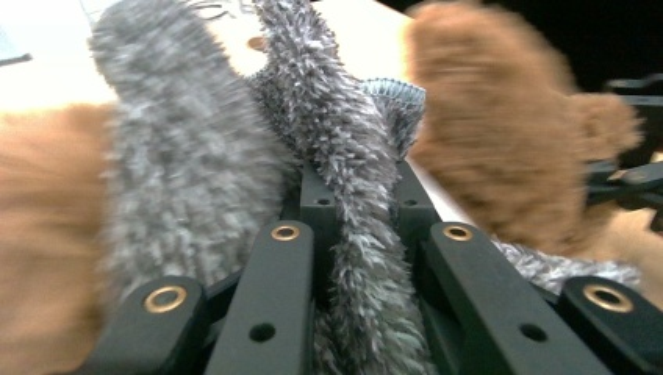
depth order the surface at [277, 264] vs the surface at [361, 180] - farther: the surface at [361, 180]
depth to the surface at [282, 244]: 7.3 cm
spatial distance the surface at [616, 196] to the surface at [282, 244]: 18.6 cm
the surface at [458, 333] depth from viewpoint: 6.6 cm
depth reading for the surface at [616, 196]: 17.2 cm
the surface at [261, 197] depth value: 10.1 cm
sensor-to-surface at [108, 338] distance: 5.1 cm
